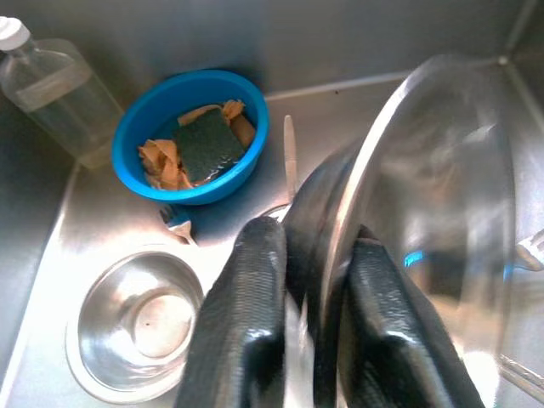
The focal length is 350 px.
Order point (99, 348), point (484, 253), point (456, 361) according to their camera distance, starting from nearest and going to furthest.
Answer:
point (456, 361)
point (484, 253)
point (99, 348)

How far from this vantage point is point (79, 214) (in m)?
0.368

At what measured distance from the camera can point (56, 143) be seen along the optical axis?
37.4 cm

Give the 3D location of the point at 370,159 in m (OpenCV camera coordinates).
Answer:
(0.021, -0.009, 0.073)

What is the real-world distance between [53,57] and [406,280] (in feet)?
1.208

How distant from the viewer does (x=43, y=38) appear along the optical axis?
1.078ft

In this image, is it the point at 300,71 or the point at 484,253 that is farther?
the point at 300,71

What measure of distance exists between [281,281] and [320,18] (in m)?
0.328

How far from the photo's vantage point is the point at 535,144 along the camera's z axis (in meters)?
0.313

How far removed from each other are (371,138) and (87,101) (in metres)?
0.363

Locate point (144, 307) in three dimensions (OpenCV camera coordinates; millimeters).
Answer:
(-120, 97, 311)

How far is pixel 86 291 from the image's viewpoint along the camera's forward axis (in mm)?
276

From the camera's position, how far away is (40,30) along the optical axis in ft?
1.058

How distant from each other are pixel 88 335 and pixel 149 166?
0.169 meters

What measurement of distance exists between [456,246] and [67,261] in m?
0.350

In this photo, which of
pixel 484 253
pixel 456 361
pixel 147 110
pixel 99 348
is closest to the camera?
pixel 456 361

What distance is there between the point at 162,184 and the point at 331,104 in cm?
20.3

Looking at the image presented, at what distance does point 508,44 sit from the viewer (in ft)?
1.166

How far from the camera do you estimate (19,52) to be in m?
0.293

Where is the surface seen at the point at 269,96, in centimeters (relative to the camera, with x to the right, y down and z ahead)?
(-0.7, -12.5, 39.9)

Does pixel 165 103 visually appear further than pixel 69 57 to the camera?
Yes

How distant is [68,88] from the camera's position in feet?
1.081

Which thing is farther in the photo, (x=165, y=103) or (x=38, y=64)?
(x=165, y=103)
